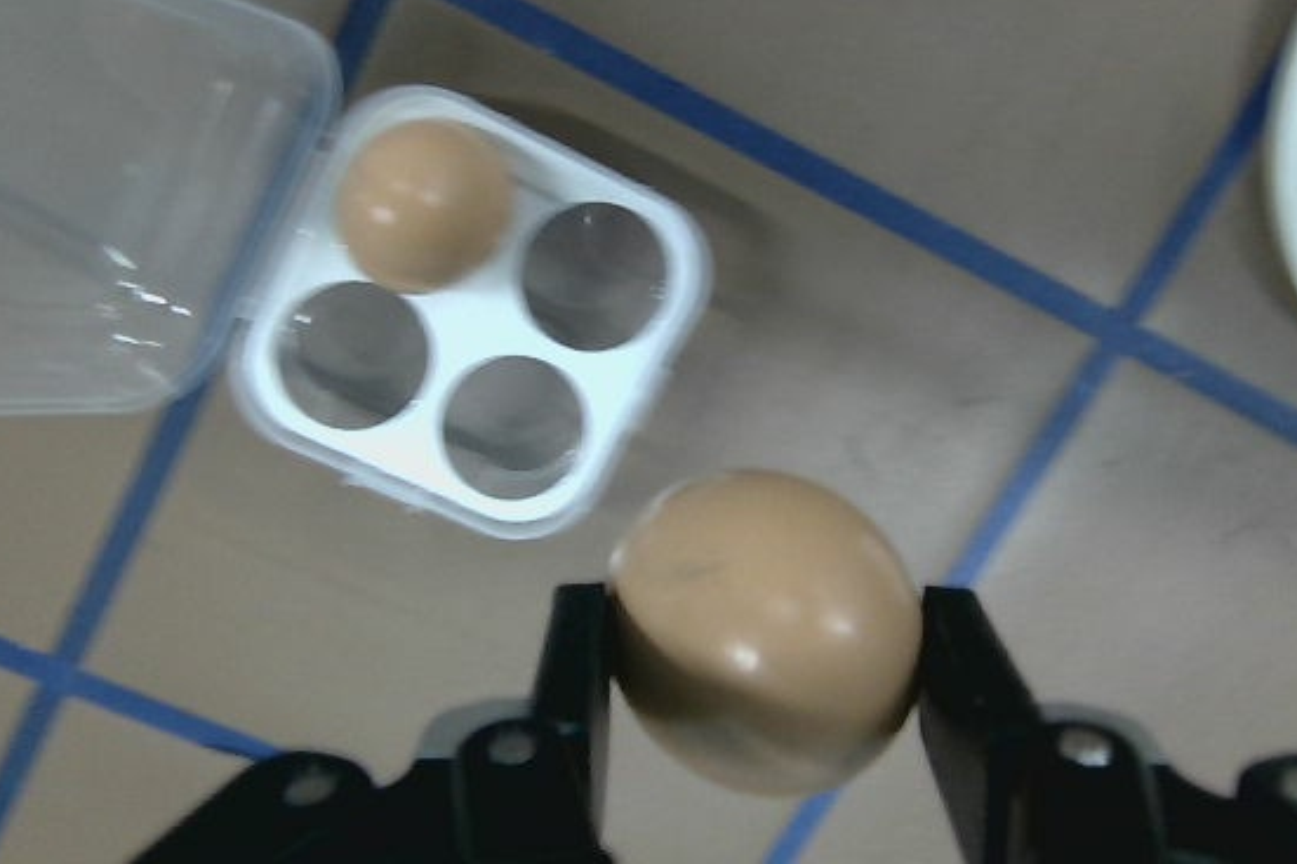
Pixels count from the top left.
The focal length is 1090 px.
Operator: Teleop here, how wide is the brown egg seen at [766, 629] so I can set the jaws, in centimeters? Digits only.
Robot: 4.0
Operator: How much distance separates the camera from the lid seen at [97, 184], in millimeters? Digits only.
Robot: 301
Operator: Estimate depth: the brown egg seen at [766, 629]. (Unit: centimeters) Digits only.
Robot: 13.6
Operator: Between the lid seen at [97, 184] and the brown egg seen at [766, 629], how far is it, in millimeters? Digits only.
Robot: 247
